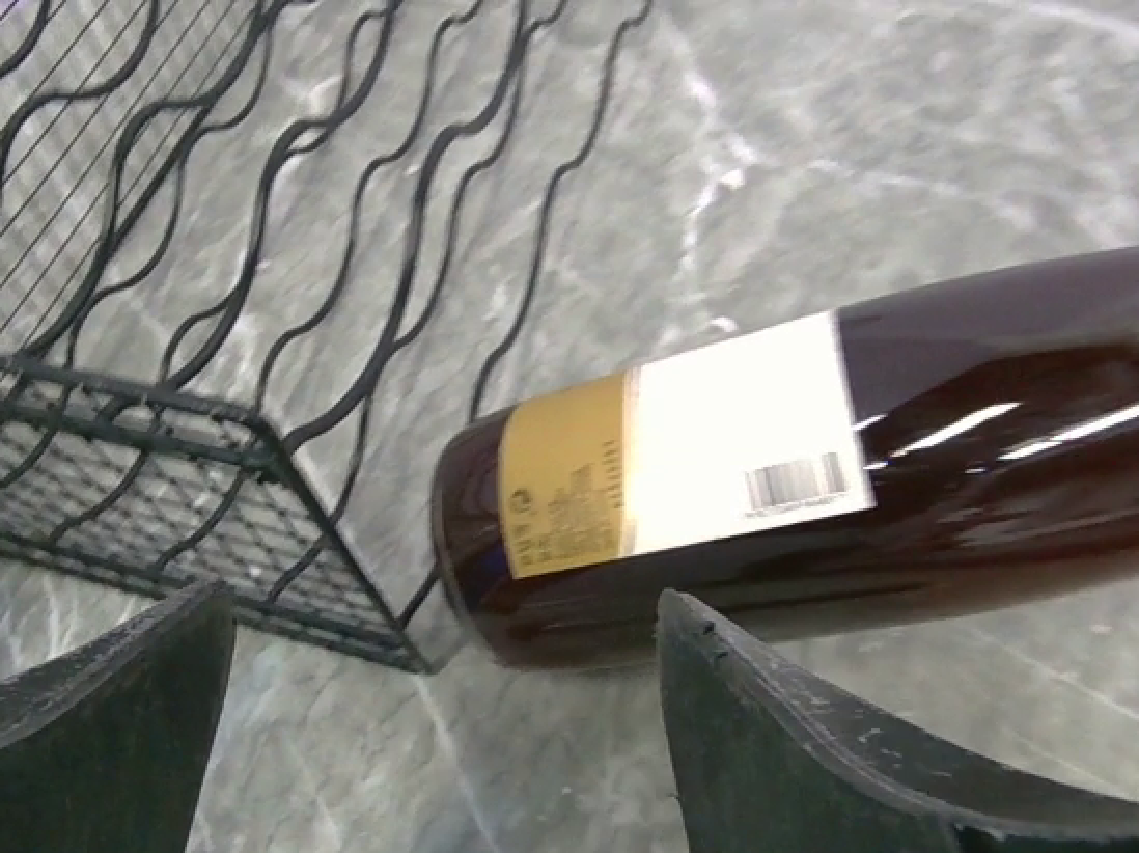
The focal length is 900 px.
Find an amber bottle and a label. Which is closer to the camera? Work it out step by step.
Amber bottle: pixel (1015, 434), depth ≈ 16.8 cm
Label: pixel (691, 451), depth ≈ 19.6 cm
Compare the depths: 16.8 < 19.6
Closer: amber bottle
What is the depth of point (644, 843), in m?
0.245
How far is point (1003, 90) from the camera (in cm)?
36.5
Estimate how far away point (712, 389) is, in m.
0.199
